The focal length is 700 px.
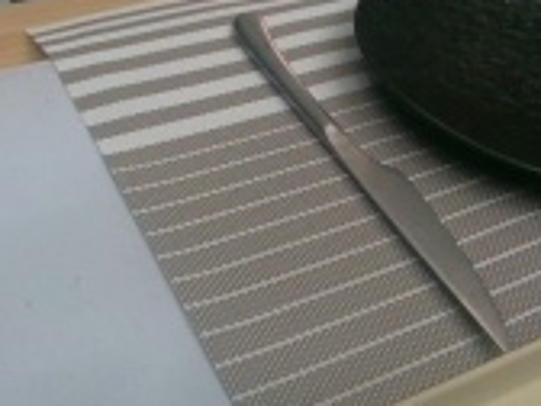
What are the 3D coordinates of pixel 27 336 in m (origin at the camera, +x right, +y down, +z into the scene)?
(-0.083, 0.045, 0.233)

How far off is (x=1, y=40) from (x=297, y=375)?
0.258m

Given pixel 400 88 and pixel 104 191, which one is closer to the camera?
pixel 104 191

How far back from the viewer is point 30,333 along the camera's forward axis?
23.4 cm

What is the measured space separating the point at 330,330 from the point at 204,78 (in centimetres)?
15.5

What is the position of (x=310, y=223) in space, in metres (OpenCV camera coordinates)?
(0.015, 0.008, 0.285)

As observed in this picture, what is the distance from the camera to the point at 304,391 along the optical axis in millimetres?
231

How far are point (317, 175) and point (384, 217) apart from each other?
3.5 centimetres

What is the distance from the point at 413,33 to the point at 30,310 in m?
0.241

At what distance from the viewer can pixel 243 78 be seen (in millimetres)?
351

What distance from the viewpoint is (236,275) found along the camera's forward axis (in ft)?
0.858

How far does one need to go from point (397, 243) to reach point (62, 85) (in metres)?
0.176

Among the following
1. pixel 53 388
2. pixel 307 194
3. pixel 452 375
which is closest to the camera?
pixel 53 388

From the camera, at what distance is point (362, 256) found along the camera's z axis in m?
0.276

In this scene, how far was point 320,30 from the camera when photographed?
1.274 feet

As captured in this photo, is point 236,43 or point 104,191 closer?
point 104,191

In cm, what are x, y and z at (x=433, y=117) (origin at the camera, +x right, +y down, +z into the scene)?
(6.9, -3.7, 30.6)

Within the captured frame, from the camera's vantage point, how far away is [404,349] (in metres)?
0.247

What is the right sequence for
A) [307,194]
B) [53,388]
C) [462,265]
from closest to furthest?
1. [53,388]
2. [462,265]
3. [307,194]

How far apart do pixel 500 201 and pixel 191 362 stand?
0.501 feet

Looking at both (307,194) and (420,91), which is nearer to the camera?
(307,194)

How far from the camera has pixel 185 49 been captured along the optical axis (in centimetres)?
36.5

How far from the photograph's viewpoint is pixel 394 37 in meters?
0.361
